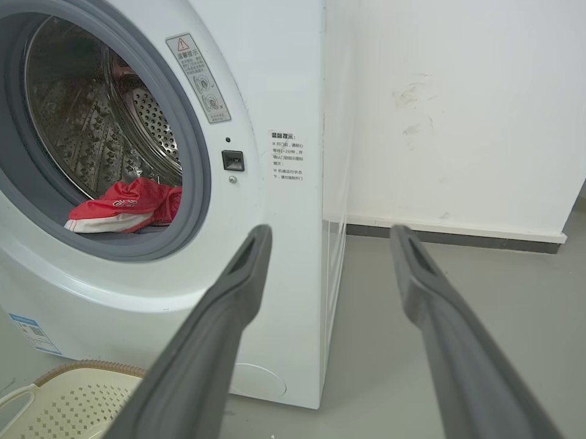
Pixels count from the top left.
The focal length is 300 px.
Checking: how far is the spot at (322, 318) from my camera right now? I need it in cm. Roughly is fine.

43 cm

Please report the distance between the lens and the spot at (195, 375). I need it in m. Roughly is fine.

0.07 m

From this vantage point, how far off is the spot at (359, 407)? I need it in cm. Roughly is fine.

56 cm

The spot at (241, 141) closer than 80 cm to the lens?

yes

